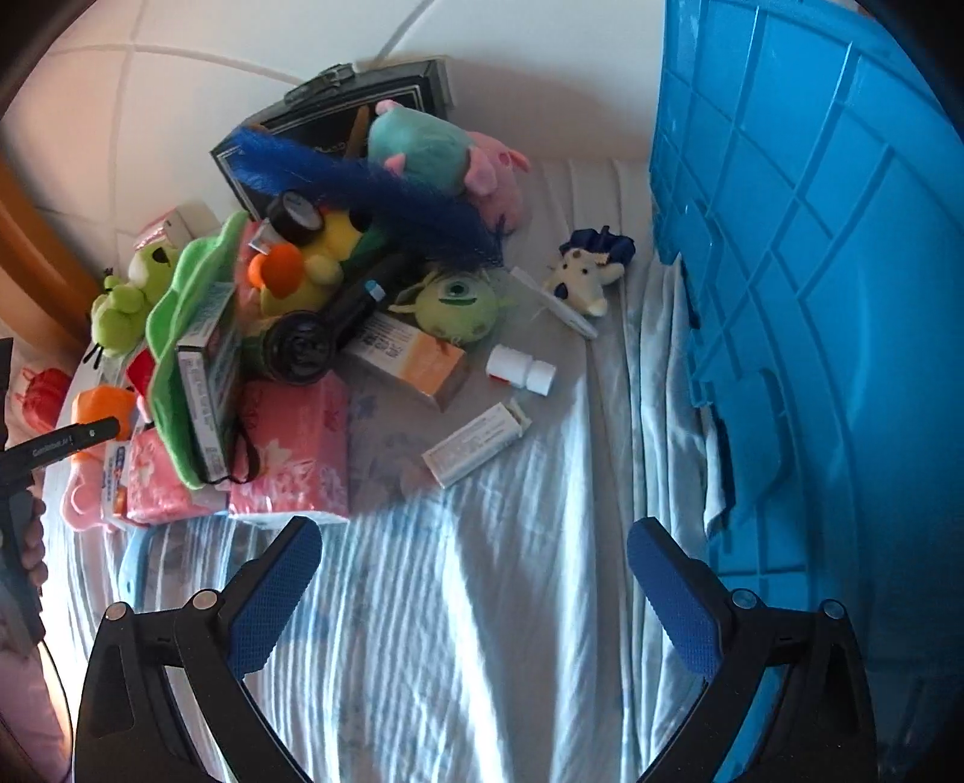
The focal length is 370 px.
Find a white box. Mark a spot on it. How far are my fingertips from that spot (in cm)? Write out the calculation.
Where the fingertips would meet: at (477, 513), depth ≈ 12.9 cm
White box: at (476, 446), depth ≈ 26.2 cm
Ahead = object depth - fingertip depth = 26.2 - 12.9 = 13.3 cm
Right of the fingertips ≈ 0.0 cm
Down from the fingertips ≈ -1.1 cm
Straight-line distance = √(ahead² + right² + down²) = √(13.3² + 0.0² + (-1.1)²) = 13.3 cm
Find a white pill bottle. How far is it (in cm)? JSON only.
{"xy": [519, 369], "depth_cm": 27.6}
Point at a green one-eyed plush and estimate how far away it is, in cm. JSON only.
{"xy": [458, 305], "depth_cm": 27.1}
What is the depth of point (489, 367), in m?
0.281
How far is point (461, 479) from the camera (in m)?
0.267
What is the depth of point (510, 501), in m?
0.255
